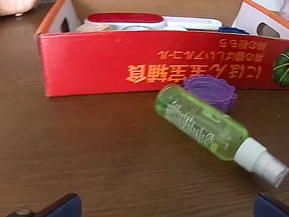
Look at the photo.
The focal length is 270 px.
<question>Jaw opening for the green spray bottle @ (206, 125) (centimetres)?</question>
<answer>~3.3 centimetres</answer>
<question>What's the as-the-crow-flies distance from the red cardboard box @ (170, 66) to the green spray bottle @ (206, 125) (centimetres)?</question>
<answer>~8.7 centimetres</answer>
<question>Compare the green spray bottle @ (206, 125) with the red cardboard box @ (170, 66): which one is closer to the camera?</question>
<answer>the green spray bottle</answer>
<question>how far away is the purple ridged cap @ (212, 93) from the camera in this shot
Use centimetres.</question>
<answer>~26.2 centimetres</answer>
